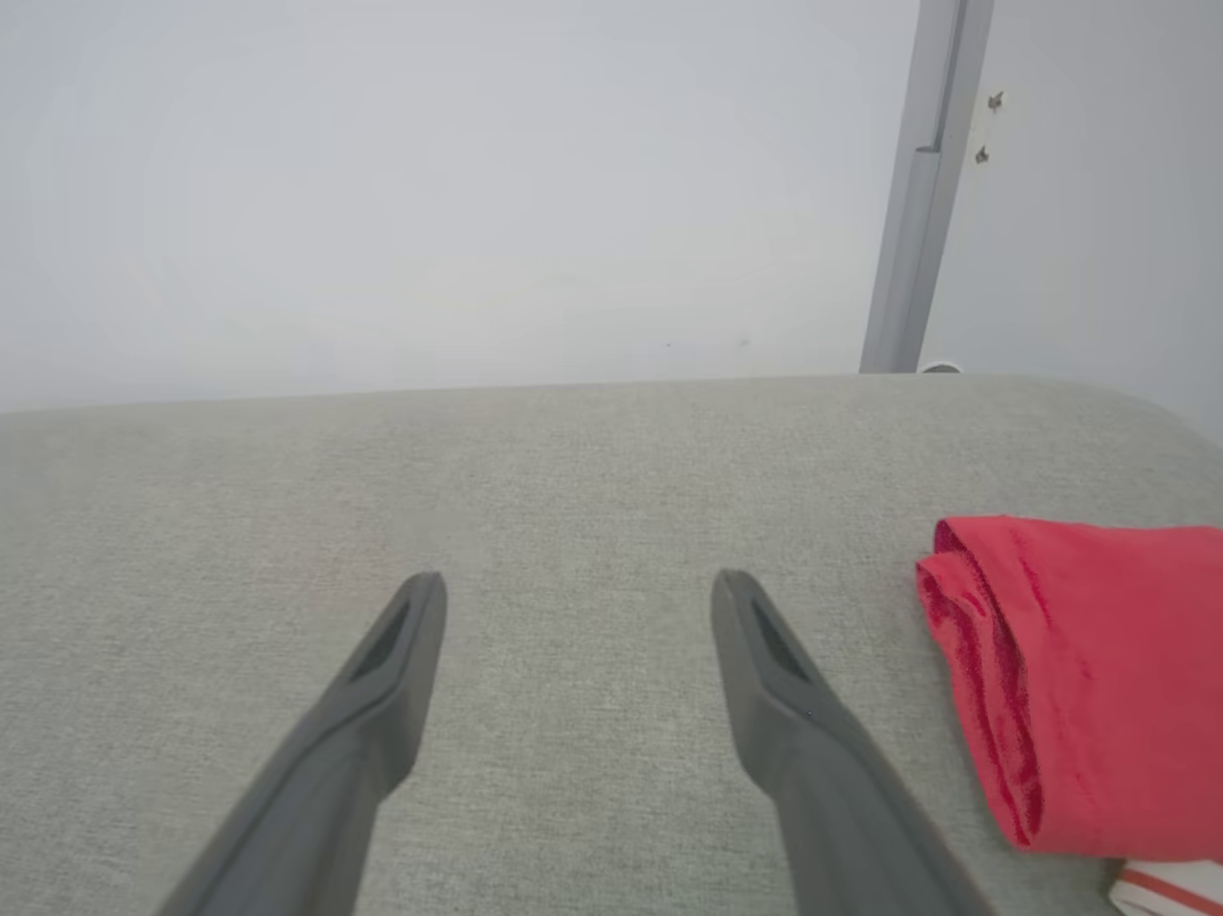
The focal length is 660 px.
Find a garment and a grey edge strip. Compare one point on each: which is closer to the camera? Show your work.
Garment: pixel (1179, 659), depth ≈ 17.9 cm
Grey edge strip: pixel (950, 48), depth ≈ 47.0 cm
Compare the depths: 17.9 < 47.0
Answer: garment
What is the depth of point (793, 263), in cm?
56.3
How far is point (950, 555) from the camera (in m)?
0.228
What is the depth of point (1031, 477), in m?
0.300
